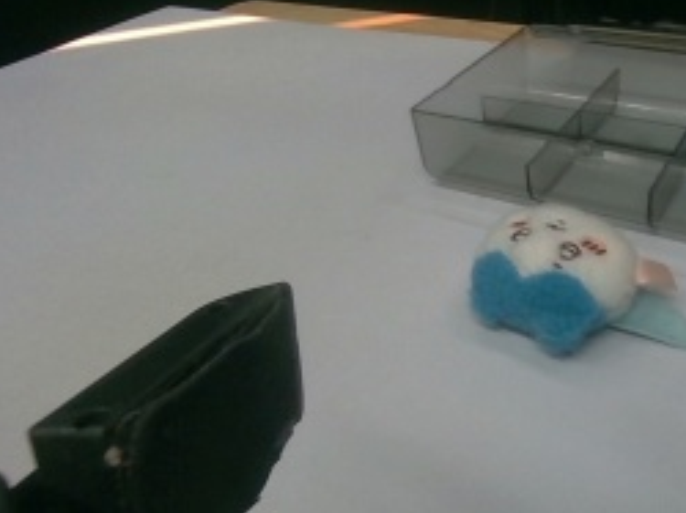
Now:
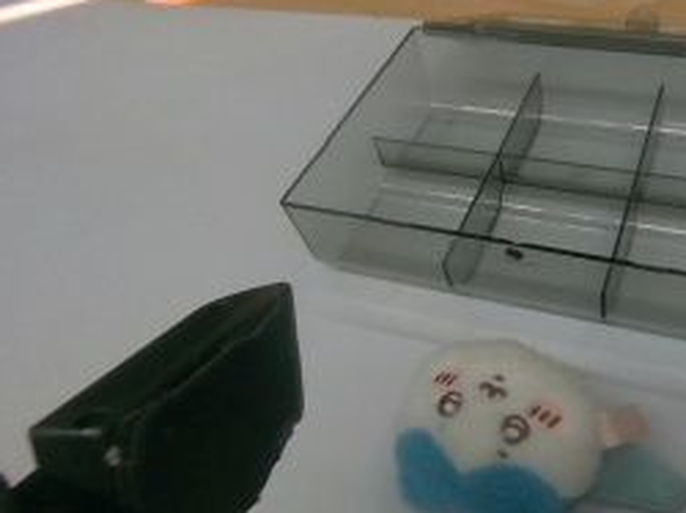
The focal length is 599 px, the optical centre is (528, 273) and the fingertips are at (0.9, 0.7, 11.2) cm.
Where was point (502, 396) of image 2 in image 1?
[562, 231]
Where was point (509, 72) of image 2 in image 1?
[595, 70]
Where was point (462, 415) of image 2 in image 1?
[529, 239]
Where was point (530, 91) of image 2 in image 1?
[610, 79]
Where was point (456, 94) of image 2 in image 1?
[550, 84]
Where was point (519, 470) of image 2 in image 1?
[569, 276]
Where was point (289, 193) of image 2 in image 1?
[418, 105]
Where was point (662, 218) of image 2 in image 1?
out of view
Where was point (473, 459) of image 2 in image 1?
[534, 267]
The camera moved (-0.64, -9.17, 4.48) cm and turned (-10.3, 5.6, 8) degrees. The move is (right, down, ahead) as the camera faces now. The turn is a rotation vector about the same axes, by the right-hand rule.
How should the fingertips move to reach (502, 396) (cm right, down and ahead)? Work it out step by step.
Match in image 1: (562, 231)
Lens distortion: small
Without the rotation = (562, 231) rotated by (10.3, -5.6, -8) degrees = (490, 120)
Disparity in y = 120 − 396 = -276 px
Pixels from centre = 120 − 273 = -153 px
Depth = (focal length × move down − pixels from centre × move ahead) / disparity = (599 × (-9.17) − (-153) × 4.48) / (-276) = (-5492.83 − (-685.44)) / (-276) = -4807.39 / (-276) = 17.4 cm
Right of the camera = (x − centre x) × depth / focal length = (502 − 528) × 17.4 / 599 = -0.8 cm
Down from the camera = (y − centre y) × depth / focal length = (396 − 273) × 17.4 / 599 = 3.6 cm
From the fingertips = (right, down, depth) − fingertips = (-0.8, 3.6, 17.4) − (0.9, 0.7, 11.2) = (-1.7, 2.9, 6.2) cm
Between the fingers? no
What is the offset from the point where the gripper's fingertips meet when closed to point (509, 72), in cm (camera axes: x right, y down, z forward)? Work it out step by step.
Match in image 1: (595, 70)
Lens distortion: small
Without the rotation = (595, 70) rotated by (10.3, -5.6, -8) degrees = (500, -62)
Disparity in y = -62 − 72 = -134 px
Pixels from centre = -62 − 273 = -335 px
Depth = (focal length × move down − pixels from centre × move ahead) / disparity = (599 × (-9.17) − (-335) × 4.48) / (-134) = (-5492.83 − (-1500.8)) / (-134) = -3992.03 / (-134) = 29.8 cm
Right of the camera = (x − centre x) × depth / focal length = (509 − 528) × 29.8 / 599 = -0.9 cm
Down from the camera = (y − centre y) × depth / focal length = (72 − 273) × 29.8 / 599 = -10.0 cm
From the fingertips = (right, down, depth) − fingertips = (-0.9, -10.0, 29.8) − (0.9, 0.7, 11.2) = (-1.8, -10.7, 18.6) cm
Between the fingers? no
